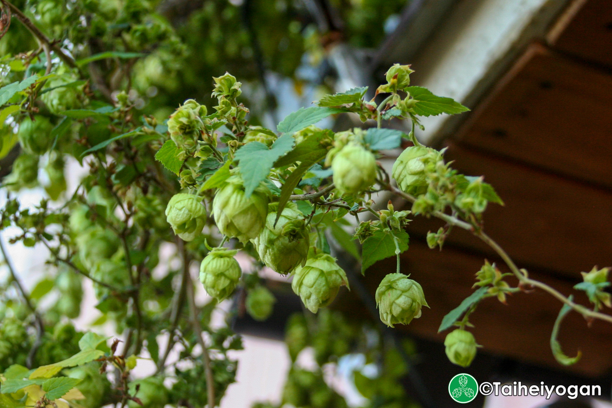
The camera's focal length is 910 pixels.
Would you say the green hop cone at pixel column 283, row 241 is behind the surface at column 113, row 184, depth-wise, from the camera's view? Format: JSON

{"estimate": false}

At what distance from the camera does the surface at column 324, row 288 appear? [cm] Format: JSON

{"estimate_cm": 50.7}

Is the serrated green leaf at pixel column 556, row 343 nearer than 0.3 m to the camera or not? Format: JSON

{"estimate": false}

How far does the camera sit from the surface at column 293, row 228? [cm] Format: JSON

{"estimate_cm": 49.0}

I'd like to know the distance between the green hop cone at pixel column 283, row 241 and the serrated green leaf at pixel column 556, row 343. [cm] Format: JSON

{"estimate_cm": 15.5}

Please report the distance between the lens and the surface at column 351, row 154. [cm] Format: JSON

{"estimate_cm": 44.4}

